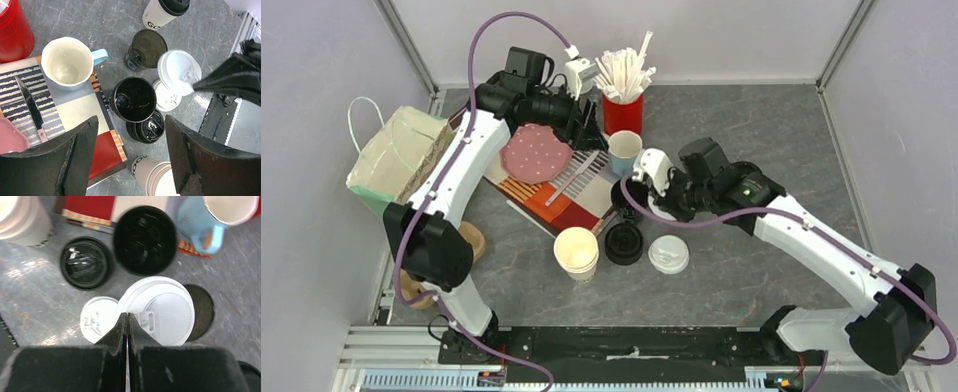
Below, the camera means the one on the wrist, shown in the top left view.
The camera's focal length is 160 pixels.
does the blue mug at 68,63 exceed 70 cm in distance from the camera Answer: no
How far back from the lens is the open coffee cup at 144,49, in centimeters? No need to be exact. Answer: 42 cm from the camera.
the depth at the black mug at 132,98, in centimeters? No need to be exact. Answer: Looks like 39 cm.
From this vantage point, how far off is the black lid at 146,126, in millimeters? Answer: The camera is 373 mm from the black lid at 146,126.
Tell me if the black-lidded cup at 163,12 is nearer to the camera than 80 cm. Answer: yes
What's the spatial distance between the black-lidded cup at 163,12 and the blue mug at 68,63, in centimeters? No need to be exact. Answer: Roughly 25 cm in a straight line.
